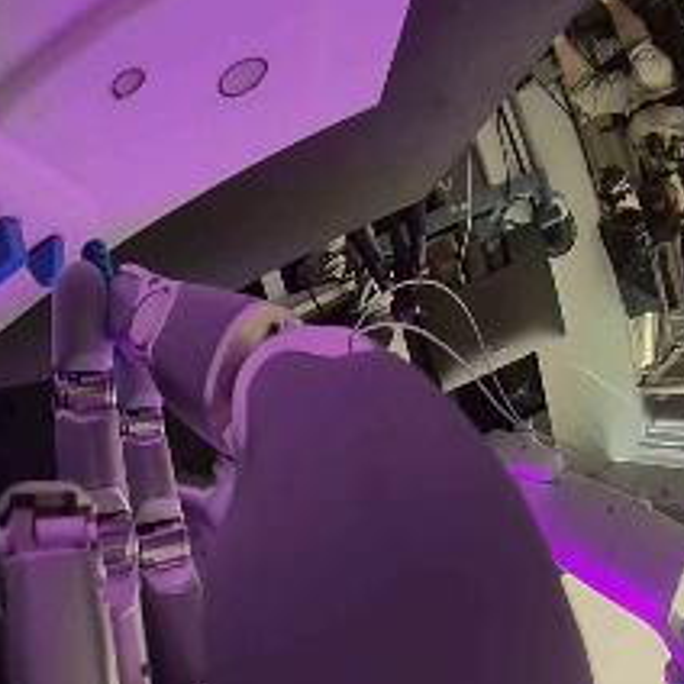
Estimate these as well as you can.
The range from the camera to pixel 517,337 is 155.9 centimeters.
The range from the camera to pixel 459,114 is 38.4 centimeters.
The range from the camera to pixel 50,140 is 12.8 centimeters.
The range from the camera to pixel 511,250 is 155.6 centimeters.
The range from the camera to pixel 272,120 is 22.2 centimeters.
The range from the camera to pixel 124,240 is 26.7 centimeters.
